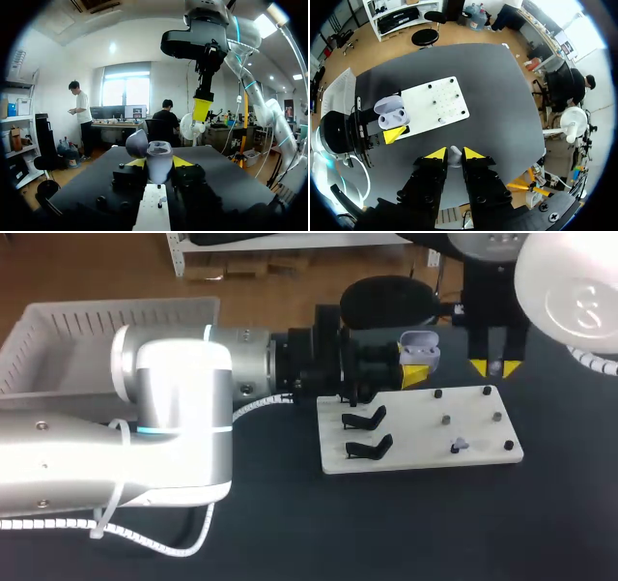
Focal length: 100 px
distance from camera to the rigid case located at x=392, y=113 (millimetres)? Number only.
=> 123
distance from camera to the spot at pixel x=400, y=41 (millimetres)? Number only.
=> 1185
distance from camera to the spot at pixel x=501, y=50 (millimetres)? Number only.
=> 449
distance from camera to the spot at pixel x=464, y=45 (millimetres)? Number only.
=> 411
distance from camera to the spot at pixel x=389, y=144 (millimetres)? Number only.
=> 286
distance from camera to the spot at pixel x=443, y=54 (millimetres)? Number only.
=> 382
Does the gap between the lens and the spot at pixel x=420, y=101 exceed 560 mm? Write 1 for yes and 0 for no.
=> 0
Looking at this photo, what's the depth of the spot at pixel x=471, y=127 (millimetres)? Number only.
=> 344
